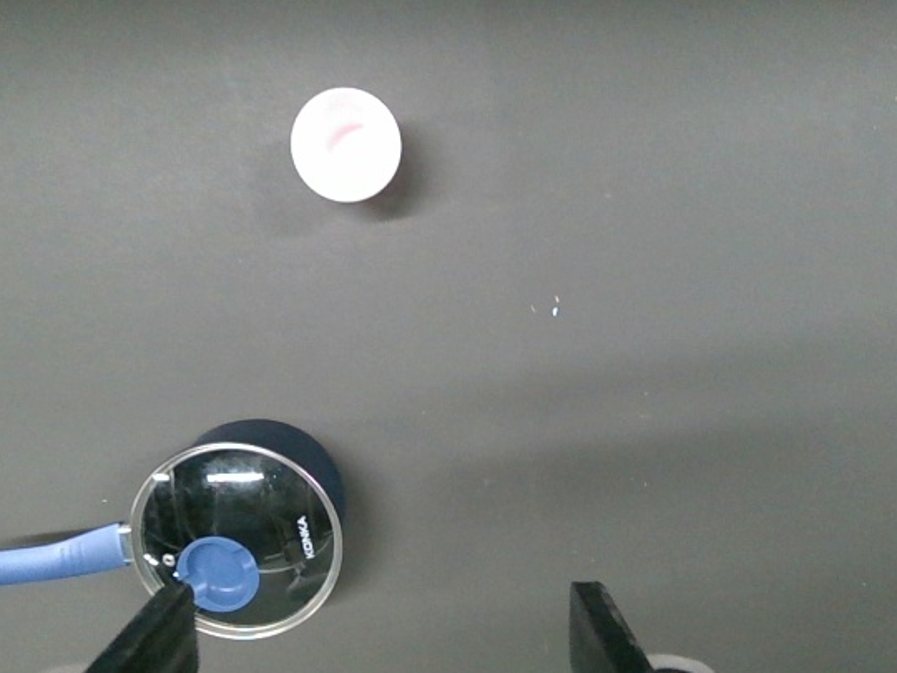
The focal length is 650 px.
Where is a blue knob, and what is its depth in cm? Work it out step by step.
Location: (221, 572)
Edges: (194, 542), (244, 606)
Apparent size = sqrt((244 - 194)^2 + (606 - 542)^2) = 81 px
Real size: about 5.9 cm
Depth = focal length * real size / apparent size = 650 * 5.9 / 81 = 47.3 cm
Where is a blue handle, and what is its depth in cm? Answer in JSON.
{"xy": [14, 559], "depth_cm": 52.9}
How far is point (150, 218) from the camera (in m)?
0.534
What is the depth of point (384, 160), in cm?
45.2
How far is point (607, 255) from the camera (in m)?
0.544
